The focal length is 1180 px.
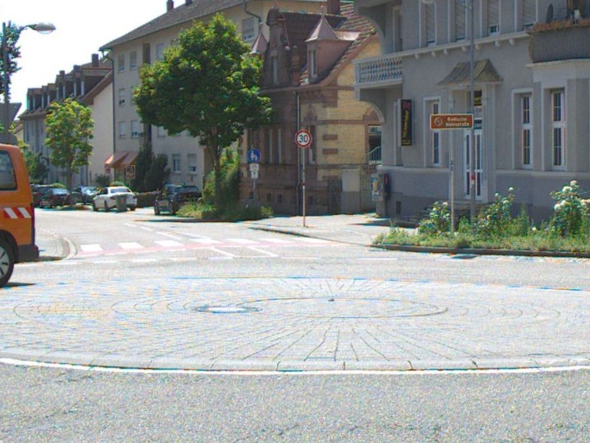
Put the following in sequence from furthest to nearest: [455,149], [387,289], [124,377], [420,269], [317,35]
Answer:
[317,35] > [455,149] > [420,269] > [387,289] > [124,377]

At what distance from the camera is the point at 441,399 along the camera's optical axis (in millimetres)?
7433

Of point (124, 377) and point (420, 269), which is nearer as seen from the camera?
point (124, 377)

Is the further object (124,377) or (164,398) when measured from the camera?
(124,377)

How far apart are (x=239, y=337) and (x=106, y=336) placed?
1169 millimetres

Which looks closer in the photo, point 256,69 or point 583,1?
point 583,1

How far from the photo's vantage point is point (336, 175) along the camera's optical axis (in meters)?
52.4

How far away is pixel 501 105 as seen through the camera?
36.3m

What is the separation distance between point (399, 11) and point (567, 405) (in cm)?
3886

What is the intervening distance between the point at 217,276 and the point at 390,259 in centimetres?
547

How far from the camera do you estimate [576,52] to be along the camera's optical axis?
104ft

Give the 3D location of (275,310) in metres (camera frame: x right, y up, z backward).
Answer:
(-0.21, -0.92, -13.00)

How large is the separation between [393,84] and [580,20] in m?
12.4

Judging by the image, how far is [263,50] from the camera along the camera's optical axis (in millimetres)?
60427

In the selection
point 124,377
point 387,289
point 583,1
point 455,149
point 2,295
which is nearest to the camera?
point 124,377

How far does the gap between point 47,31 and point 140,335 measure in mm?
23619

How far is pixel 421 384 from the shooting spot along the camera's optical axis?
801 cm

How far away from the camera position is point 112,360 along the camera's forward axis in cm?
897

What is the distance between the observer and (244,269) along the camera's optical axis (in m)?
20.4

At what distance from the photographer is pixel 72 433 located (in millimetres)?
6785

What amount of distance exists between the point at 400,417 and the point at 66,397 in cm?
225

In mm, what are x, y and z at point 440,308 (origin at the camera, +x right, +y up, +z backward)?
(1655, -942, -13382)

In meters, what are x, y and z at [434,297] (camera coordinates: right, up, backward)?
(1.76, -0.91, -14.87)
